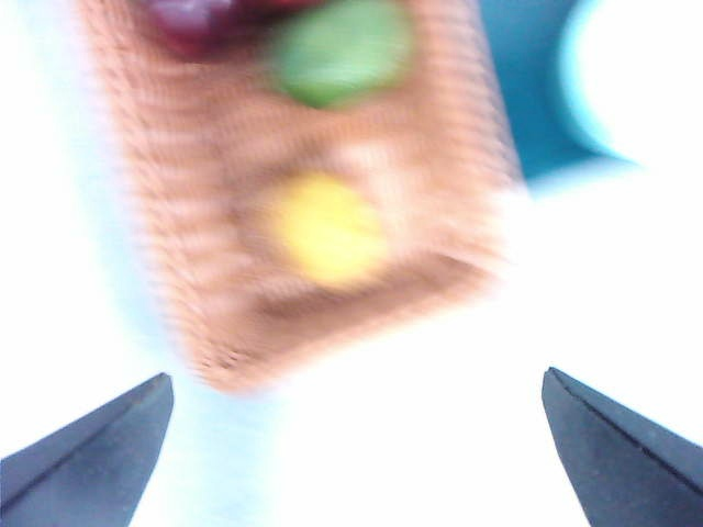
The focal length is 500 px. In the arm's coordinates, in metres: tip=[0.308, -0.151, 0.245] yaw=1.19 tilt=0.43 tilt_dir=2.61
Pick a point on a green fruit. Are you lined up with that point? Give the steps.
Green fruit: pixel (343, 49)
Where the gripper would land: (343, 335)
Offset right in the image ≈ 0.001 m
Offset up in the image ≈ 0.162 m
Image right, in the arm's axes = (cos(yaw), sin(yaw)) = (cos(1.19), sin(1.19)) = (0.372, 0.928)
Image up, in the arm's axes = (-sin(yaw), cos(yaw)) = (-0.928, 0.372)
Move = offset right × image right + offset up × image up = 0.001 × (0.372, 0.928) + 0.162 × (-0.928, 0.372) = (-0.150, 0.061) m
Goal = tip + move = (0.308, -0.151) + (-0.150, 0.061) = (0.158, -0.090) m
Distance to move = √((-0.150)² + 0.061²) = 0.162 m
Lined up (within 0.02 m)? 0.162 ≥ 0.02, so no
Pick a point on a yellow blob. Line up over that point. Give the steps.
Yellow blob: pixel (325, 246)
Where the gripper would land: (343, 335)
Offset right in the image ≈ -0.010 m
Offset up in the image ≈ 0.052 m
Image right, in the arm's axes = (cos(yaw), sin(yaw)) = (cos(1.19), sin(1.19)) = (0.372, 0.928)
Image up, in the arm's axes = (-sin(yaw), cos(yaw)) = (-0.928, 0.372)
Move = offset right × image right + offset up × image up = -0.010 × (0.372, 0.928) + 0.052 × (-0.928, 0.372) = (-0.052, 0.010) m
Goal = tip + move = (0.308, -0.151) + (-0.052, 0.010) = (0.256, -0.141) m
Distance to move = √((-0.052)² + 0.010²) = 0.053 m
Already lined up (within 0.02 m)? 0.053 ≥ 0.02, so no
